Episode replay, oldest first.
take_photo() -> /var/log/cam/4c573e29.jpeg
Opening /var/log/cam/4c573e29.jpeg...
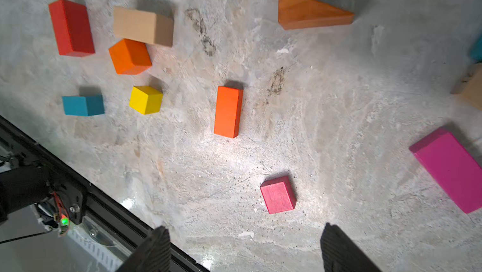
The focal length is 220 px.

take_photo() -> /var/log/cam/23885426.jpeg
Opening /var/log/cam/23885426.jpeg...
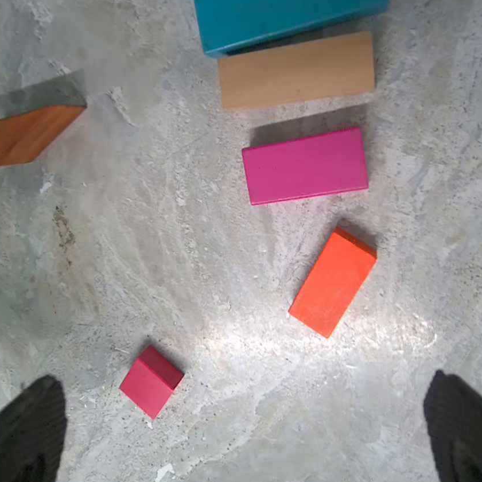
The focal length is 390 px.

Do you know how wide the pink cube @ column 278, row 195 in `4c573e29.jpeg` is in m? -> 0.032
